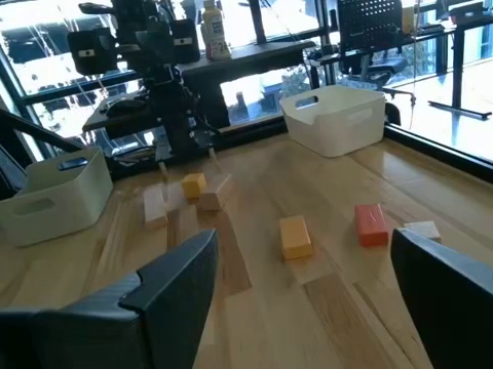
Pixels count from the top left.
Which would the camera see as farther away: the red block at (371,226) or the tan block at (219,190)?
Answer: the tan block
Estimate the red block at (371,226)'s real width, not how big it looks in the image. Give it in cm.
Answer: about 2.8 centimetres
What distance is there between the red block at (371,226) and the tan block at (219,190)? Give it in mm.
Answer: about 231 millimetres
